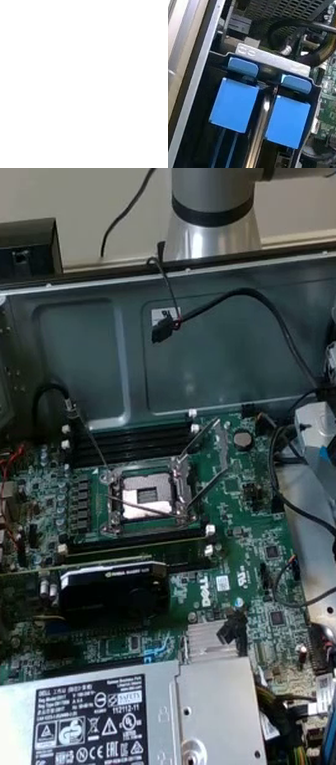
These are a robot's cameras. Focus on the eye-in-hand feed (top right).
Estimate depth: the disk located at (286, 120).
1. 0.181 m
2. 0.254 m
1.
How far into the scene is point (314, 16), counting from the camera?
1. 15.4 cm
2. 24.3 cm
2.
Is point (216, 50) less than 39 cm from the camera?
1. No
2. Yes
2.
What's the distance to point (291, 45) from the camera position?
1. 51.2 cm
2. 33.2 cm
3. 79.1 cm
2.
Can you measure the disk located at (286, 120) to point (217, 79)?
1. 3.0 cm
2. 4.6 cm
2.
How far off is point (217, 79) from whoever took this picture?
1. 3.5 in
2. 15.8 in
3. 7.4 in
3.
